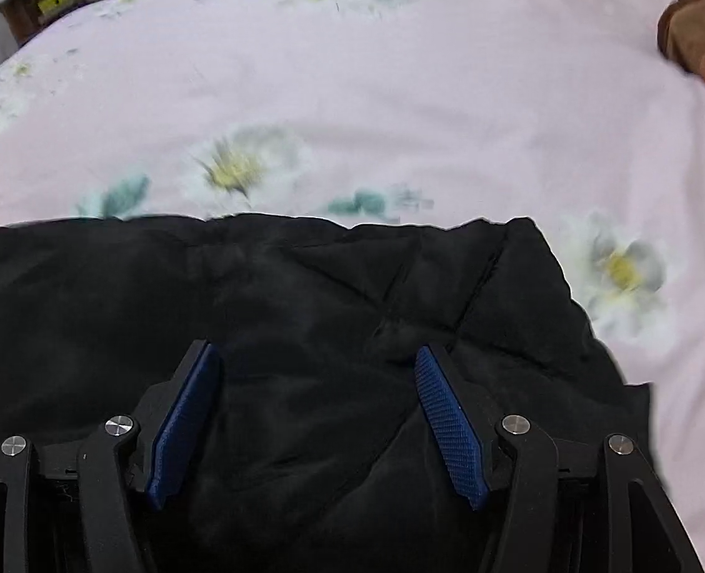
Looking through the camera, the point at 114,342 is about 118 mm away.
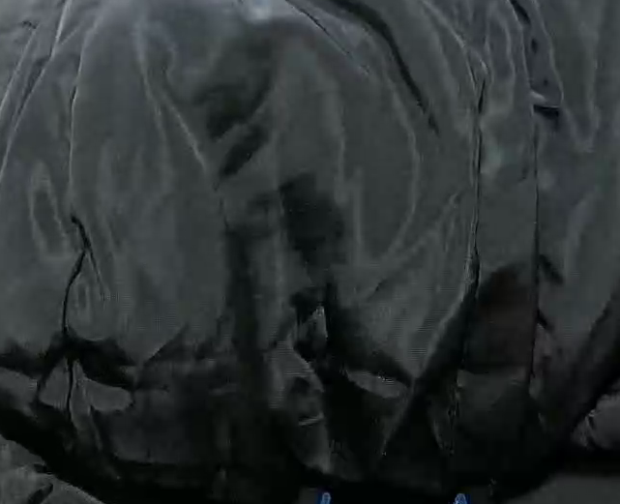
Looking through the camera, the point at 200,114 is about 119 mm away.
